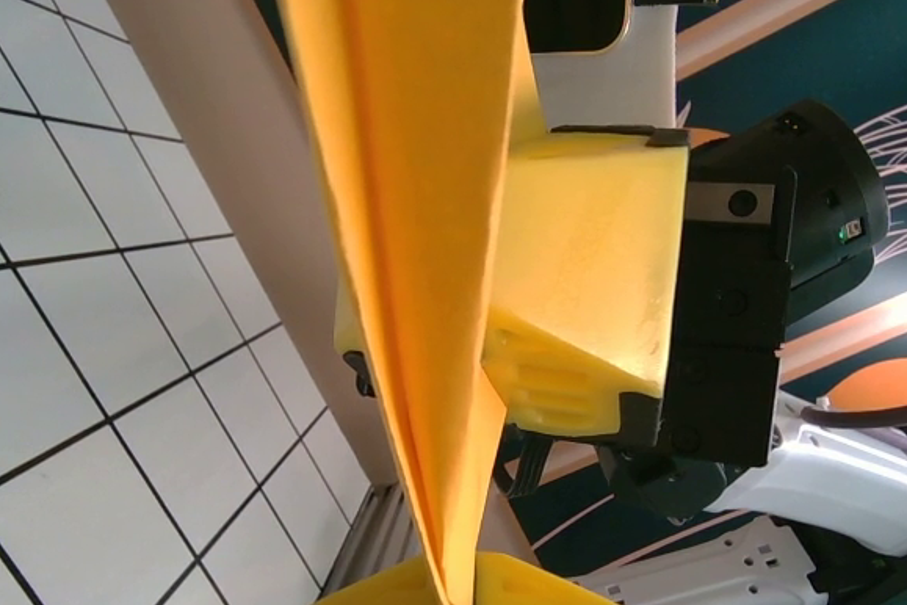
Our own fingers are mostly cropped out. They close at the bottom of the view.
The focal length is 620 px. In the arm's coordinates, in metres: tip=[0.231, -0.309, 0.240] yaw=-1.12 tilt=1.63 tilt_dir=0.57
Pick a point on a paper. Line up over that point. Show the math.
Paper: at (411, 212)
Spot straight below the gripper: left of the picture
Offset right in the picture ≈ -0.053 m (measured in the arm's xy plane; from this camera angle, the point appears right of the landing spot)
Offset up in the picture ≈ -0.021 m
Picture right, in the arm's axes = (cos(yaw), sin(yaw)) = (cos(-1.12), sin(-1.12)) = (0.436, -0.900)
Picture up, in the arm's axes = (-sin(yaw), cos(yaw)) = (0.900, 0.436)
Move = offset right × picture right + offset up × picture up = -0.053 × (0.436, -0.900) + (-0.021) × (0.900, 0.436) = (-0.042, 0.039) m
Target = tip + move = (0.231, -0.309) + (-0.042, 0.039) = (0.189, -0.270) m
Length of the move = √((-0.042)² + 0.039²) = 0.057 m
Lined up already (within 0.02 m)? 0.057 ≥ 0.02, so no
